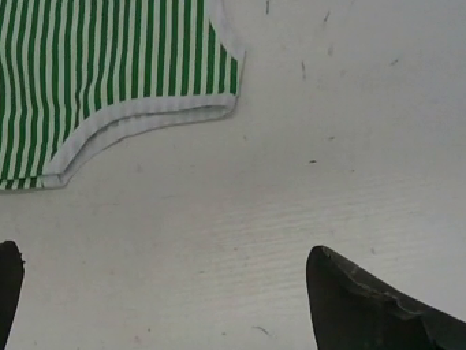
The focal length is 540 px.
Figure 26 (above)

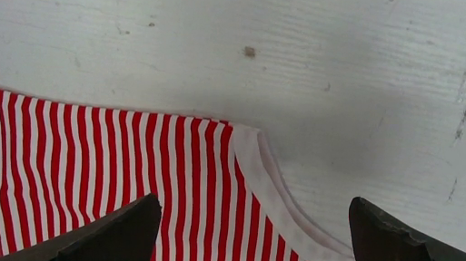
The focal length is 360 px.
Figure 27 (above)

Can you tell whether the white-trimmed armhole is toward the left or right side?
right
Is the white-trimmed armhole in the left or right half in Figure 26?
left
